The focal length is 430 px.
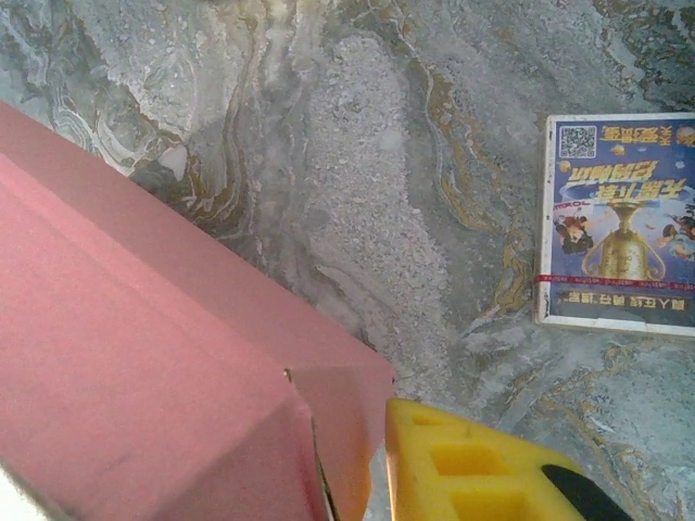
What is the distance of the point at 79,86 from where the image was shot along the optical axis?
274mm

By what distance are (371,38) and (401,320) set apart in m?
0.15

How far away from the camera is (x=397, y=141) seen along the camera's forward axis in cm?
21.4

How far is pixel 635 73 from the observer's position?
18.9 centimetres

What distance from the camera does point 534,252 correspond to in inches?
7.53

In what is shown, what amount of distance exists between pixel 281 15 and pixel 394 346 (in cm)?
19.5

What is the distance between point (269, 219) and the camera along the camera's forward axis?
0.746ft

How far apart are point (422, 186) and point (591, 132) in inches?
2.93

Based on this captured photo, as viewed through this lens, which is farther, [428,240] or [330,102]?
[330,102]

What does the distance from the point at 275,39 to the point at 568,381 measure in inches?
9.14

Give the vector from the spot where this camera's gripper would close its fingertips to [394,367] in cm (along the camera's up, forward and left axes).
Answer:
(-1.5, 10.8, -2.1)

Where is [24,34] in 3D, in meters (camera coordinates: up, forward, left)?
(0.158, 0.292, 0.225)

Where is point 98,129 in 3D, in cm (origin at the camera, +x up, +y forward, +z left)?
(8.3, 26.5, 15.8)

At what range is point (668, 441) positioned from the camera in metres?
0.17

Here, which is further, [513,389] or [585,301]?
[513,389]

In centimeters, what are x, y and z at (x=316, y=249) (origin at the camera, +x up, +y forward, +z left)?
(0.6, 21.9, 1.7)

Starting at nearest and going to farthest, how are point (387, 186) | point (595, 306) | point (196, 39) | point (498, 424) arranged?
point (595, 306), point (498, 424), point (387, 186), point (196, 39)

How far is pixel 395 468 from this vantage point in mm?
78

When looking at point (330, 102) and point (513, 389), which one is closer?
point (513, 389)

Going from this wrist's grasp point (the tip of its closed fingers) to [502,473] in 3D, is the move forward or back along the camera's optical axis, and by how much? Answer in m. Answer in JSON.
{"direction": "back", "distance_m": 0.028}

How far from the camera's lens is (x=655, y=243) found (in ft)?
0.53

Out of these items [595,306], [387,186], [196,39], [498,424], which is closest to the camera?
[595,306]

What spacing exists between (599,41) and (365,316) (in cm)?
16.9

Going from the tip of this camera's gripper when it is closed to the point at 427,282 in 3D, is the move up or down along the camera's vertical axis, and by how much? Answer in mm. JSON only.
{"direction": "up", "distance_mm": 25}

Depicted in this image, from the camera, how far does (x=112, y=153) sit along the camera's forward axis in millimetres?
260

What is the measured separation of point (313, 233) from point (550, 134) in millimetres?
119

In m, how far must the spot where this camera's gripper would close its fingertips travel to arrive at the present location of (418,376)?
0.11
